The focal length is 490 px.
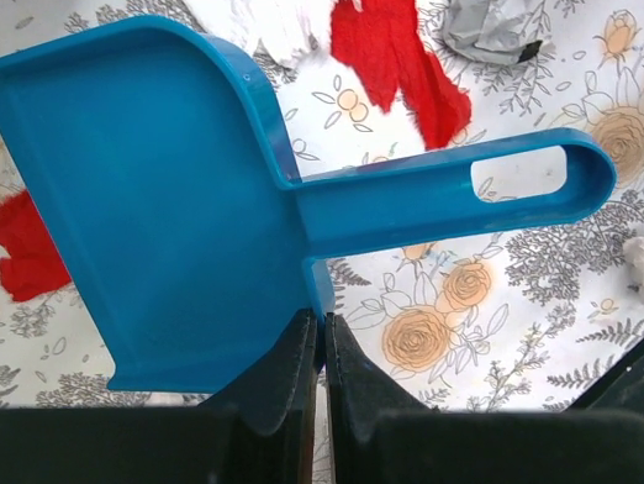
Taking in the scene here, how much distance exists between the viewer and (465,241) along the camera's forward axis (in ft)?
0.85

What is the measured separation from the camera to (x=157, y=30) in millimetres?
123

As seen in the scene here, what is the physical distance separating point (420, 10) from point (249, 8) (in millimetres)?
77

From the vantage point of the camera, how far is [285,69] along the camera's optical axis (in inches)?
8.79

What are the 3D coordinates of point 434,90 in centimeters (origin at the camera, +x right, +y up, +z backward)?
(5.3, 7.1, -23.0)

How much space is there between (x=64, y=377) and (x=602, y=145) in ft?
1.01

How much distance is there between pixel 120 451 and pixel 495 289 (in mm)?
262

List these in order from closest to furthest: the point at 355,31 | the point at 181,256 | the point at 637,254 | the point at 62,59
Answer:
the point at 62,59, the point at 181,256, the point at 355,31, the point at 637,254

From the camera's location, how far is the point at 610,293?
278mm

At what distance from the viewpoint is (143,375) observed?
0.602 feet

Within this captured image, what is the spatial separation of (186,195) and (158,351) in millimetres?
65

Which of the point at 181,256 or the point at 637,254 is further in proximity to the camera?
the point at 637,254

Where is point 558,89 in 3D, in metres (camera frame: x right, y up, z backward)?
(0.117, 0.076, -0.241)

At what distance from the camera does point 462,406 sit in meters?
0.29

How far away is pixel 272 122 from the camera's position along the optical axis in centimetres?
12.9

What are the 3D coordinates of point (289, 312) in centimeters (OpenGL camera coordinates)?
(-1.1, -2.4, -16.3)

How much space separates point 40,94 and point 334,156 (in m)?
0.13

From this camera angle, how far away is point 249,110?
4.69 inches

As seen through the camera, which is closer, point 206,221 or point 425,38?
point 206,221

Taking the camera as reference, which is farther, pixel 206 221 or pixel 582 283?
pixel 582 283

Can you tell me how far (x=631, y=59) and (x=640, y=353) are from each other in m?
0.18

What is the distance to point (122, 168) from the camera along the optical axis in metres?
0.15

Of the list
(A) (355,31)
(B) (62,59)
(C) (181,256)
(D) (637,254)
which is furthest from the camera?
(D) (637,254)
